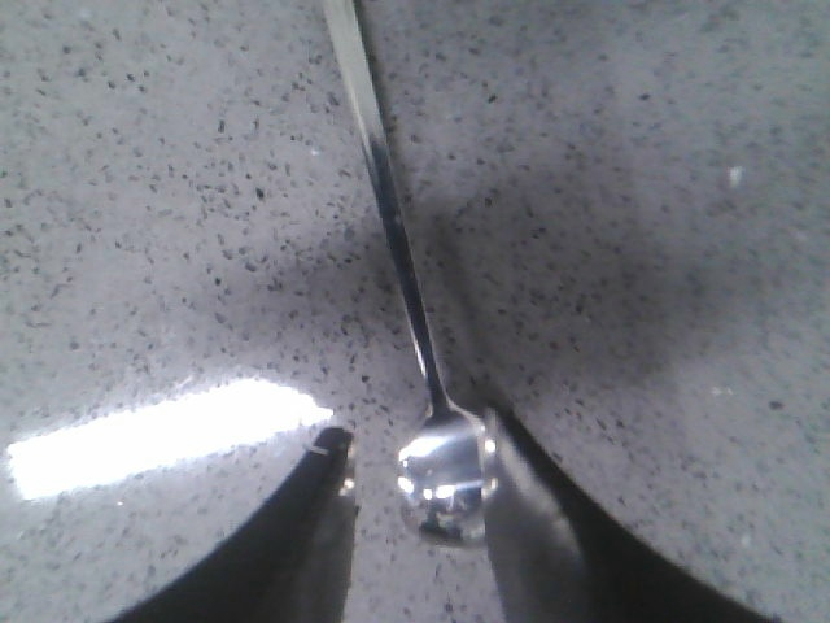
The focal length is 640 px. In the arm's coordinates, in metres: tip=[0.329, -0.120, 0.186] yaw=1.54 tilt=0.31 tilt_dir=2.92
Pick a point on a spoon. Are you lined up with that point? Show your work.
Spoon: at (442, 487)
Spot straight below the gripper: (410, 390)
Offset right in the image ≈ 0.010 m
Offset up in the image ≈ -0.030 m
Image right, in the arm's axes = (cos(yaw), sin(yaw)) = (cos(1.54), sin(1.54)) = (0.031, 1.000)
Image up, in the arm's axes = (-sin(yaw), cos(yaw)) = (-1.000, 0.031)
Move = offset right * image right + offset up * image up = 0.010 * (0.031, 1.000) + (-0.030) * (-1.000, 0.031) = (0.030, 0.009) m
Goal = tip + move = (0.329, -0.120) + (0.030, 0.009) = (0.359, -0.111) m
Length of the move = sqrt(0.030^2 + 0.009^2) = 0.031 m
Lined up (within 0.02 m)? 0.031 >= 0.02, so no
